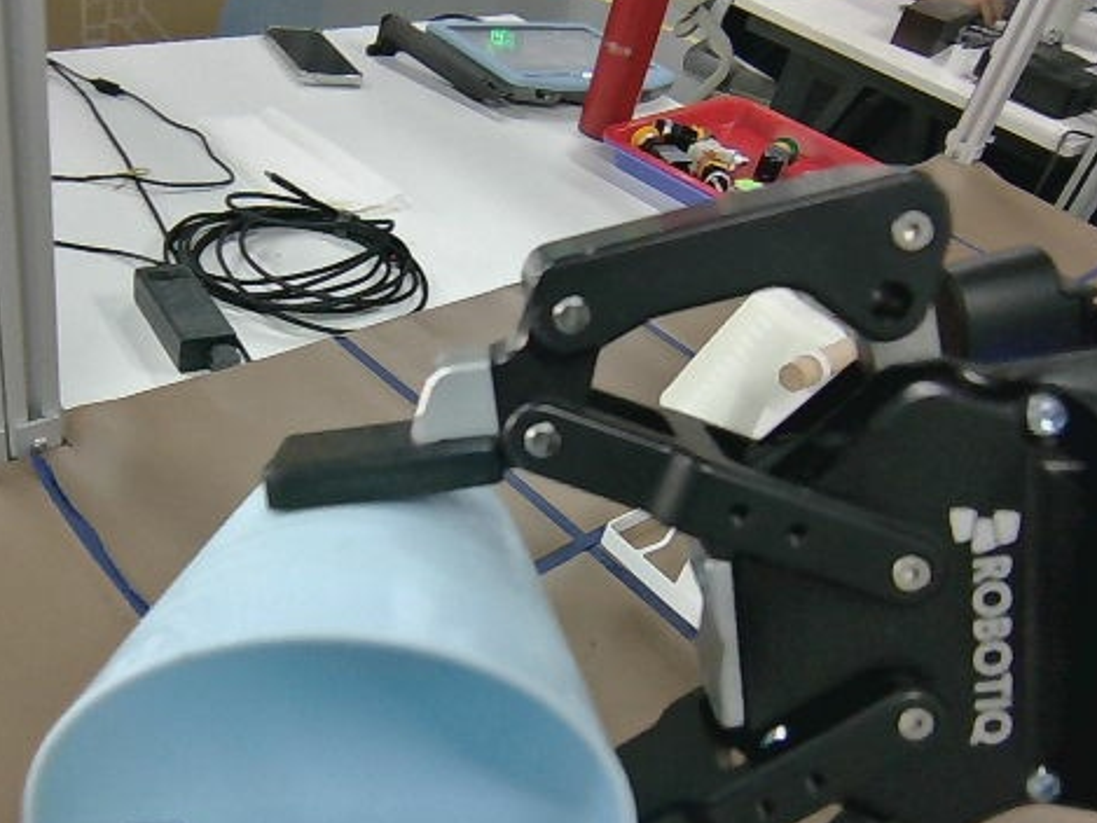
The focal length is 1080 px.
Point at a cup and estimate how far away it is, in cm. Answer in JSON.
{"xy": [349, 702], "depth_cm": 16.9}
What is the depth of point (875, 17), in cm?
212.5
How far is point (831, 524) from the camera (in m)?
0.161
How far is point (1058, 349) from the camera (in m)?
0.220
